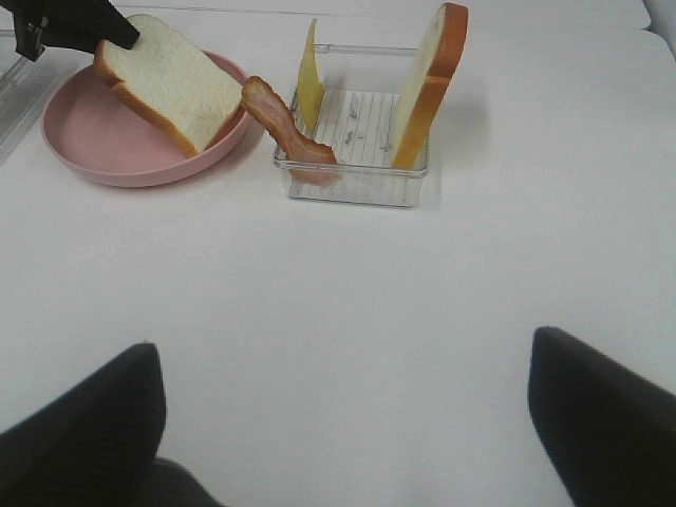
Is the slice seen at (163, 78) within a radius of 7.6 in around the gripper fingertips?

Nope

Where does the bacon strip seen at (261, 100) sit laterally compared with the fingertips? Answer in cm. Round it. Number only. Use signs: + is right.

-6

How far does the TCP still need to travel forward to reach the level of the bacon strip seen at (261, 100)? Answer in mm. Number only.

349

